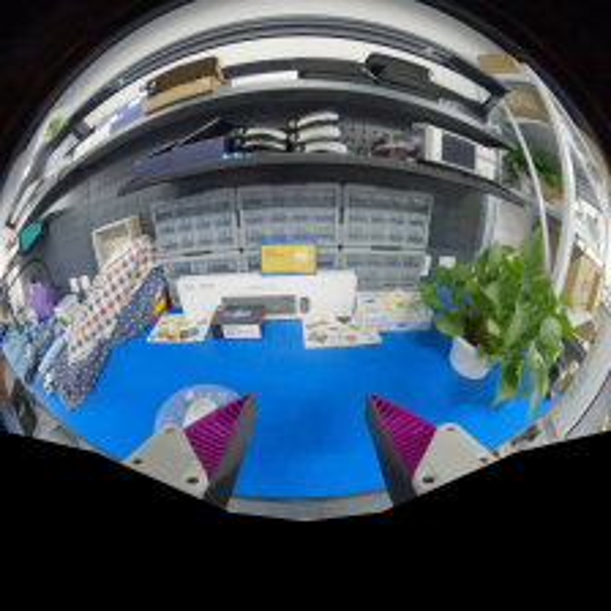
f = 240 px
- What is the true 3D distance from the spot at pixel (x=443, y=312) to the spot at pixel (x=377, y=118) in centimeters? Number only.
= 65
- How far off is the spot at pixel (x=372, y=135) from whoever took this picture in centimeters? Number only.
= 62
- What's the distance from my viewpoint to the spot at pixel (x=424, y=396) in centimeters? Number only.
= 45
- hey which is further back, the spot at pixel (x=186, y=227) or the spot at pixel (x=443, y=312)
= spot at pixel (x=186, y=227)
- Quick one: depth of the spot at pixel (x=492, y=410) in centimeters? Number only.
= 37
